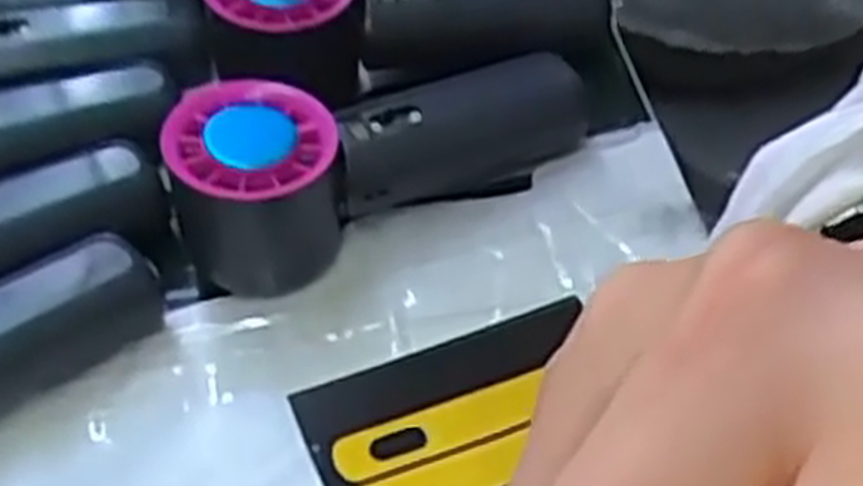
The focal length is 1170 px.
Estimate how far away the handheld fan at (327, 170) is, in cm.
42.3
